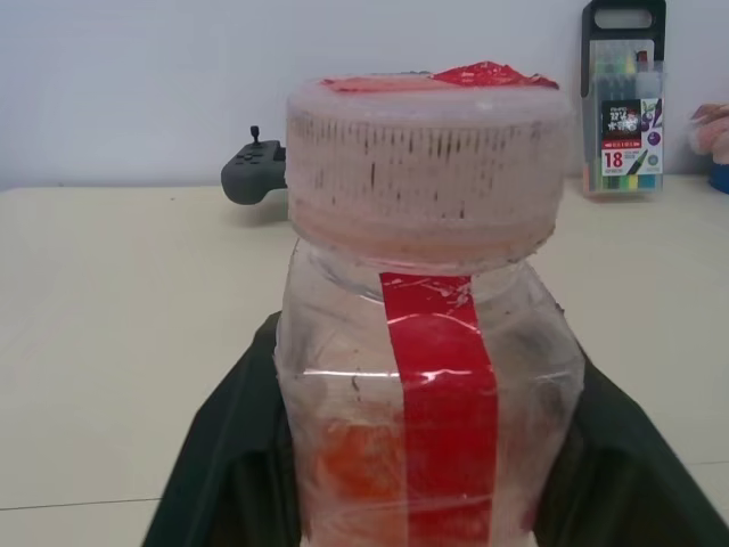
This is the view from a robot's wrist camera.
> Guess how far the point at (468, 342) is from the lens. Give it in centimeters. Just the number.
5.9
> How far away does the point at (337, 503) sit from the point where this was shot (centimeters)? Just the number.
6.3
> Give me the range from the camera to the point at (564, 33). Give it in centimeters. Just the number.
48.1
> What's the z-distance of the point at (336, 465) from the camera (centimeters)? Just the number.
6.0
> How far into the scene is the point at (514, 244), counting from the camera (centimeters)? Just the number.
6.0
